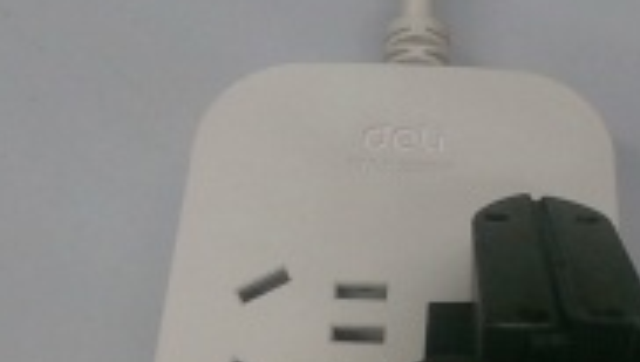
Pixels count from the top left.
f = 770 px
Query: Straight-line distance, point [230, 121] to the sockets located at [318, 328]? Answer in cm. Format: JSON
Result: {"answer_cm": 3.8}
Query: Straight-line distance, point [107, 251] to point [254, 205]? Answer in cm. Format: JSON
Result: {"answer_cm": 4.6}
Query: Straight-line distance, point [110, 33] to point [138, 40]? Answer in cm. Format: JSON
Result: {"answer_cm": 0.7}
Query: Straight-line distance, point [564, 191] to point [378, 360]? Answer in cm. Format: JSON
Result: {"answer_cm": 4.0}
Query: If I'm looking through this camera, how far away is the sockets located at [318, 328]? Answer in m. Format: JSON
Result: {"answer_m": 0.113}
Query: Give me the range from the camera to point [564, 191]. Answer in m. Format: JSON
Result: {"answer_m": 0.118}
